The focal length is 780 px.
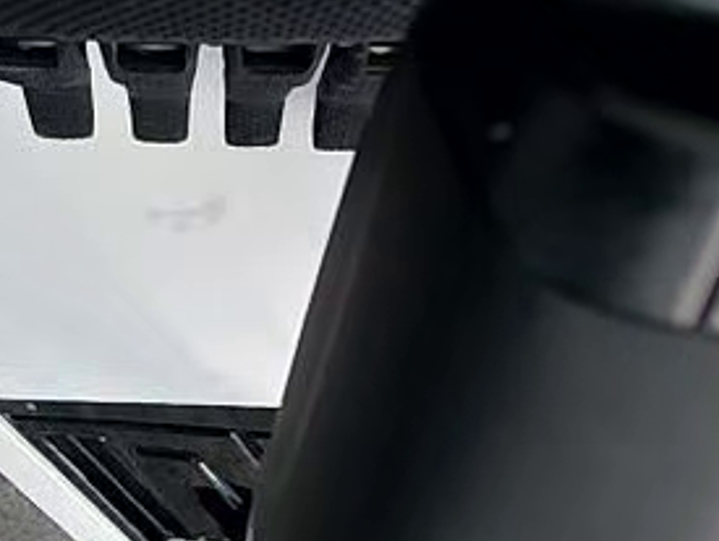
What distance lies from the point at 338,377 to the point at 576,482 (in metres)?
0.015

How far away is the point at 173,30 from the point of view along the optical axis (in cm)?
7.8

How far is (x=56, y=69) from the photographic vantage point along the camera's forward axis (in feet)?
0.396

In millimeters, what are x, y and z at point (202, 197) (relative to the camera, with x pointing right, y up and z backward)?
(-52, 25, -256)

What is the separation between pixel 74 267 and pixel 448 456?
0.312m

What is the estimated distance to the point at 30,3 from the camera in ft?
0.228

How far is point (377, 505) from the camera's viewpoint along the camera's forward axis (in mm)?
49

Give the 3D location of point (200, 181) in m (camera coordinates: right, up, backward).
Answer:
(-0.052, 0.029, -0.250)

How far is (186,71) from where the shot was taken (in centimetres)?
12.9

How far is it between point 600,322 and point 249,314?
0.264 metres

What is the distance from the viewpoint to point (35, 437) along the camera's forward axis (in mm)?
537

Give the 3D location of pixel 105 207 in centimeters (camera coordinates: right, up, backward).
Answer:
(-9.5, 2.4, -28.4)

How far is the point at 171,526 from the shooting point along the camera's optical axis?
1.816 feet

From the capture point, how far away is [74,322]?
1.227 ft

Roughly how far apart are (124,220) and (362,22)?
22.7 cm

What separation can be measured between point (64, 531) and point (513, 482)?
75.5 centimetres

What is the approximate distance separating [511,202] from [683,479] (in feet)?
0.060

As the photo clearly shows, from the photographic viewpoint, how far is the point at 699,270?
0.041 m
